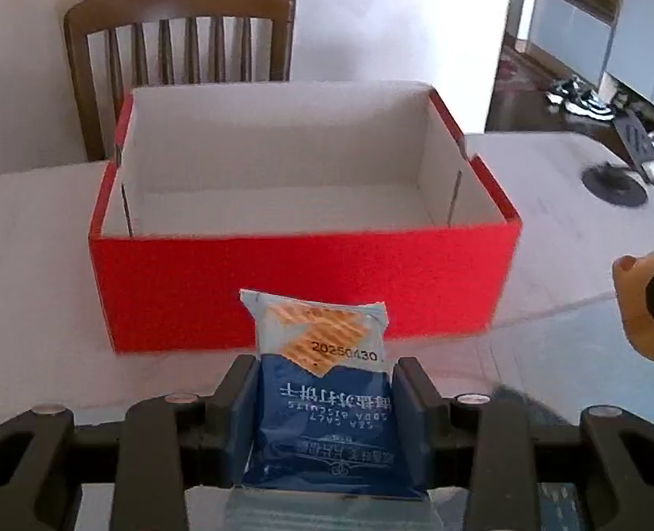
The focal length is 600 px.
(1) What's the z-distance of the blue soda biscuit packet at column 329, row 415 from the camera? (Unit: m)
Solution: From the viewpoint of this photo, the blue soda biscuit packet at column 329, row 415 is 0.140 m away.
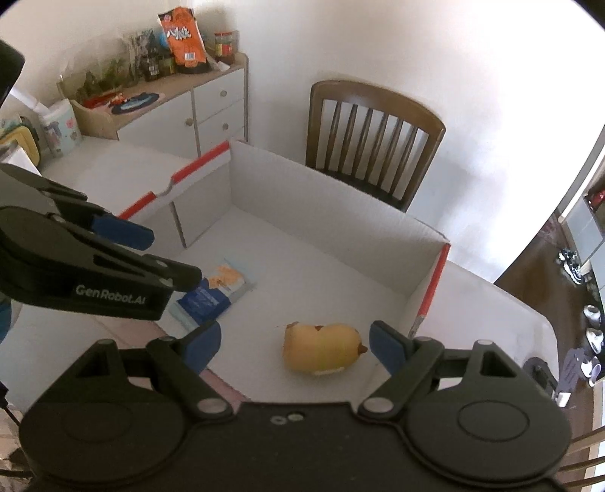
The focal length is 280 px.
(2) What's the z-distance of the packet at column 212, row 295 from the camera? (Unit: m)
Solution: From the viewpoint of this photo, the packet at column 212, row 295 is 0.290 m away.
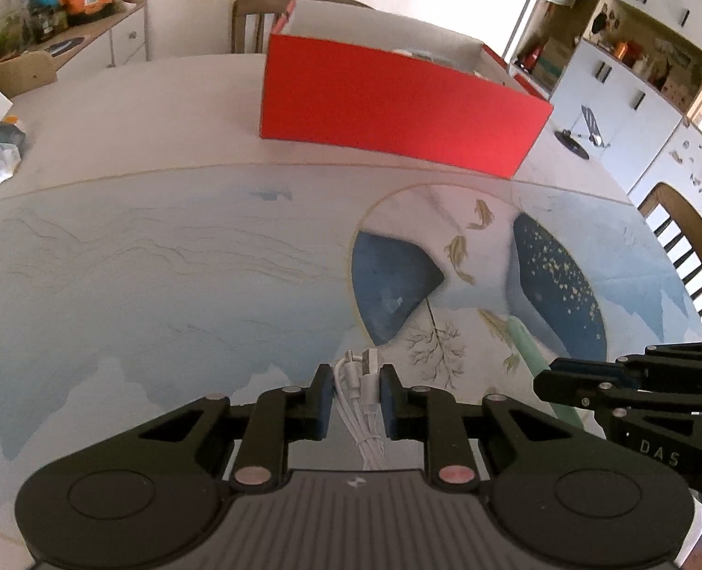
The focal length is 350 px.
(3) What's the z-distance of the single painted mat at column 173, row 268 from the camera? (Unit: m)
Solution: From the viewpoint of this photo, the single painted mat at column 173, row 268 is 0.208 m away.
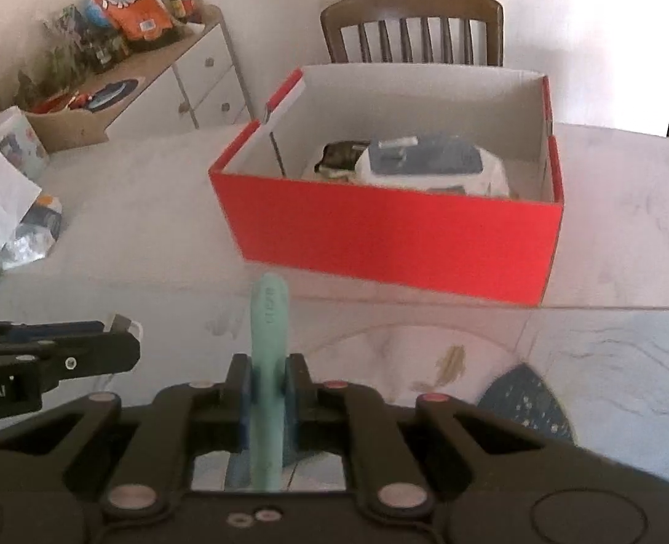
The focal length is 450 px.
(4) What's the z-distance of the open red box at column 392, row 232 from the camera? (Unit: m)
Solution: From the viewpoint of this photo, the open red box at column 392, row 232 is 0.342 m away.
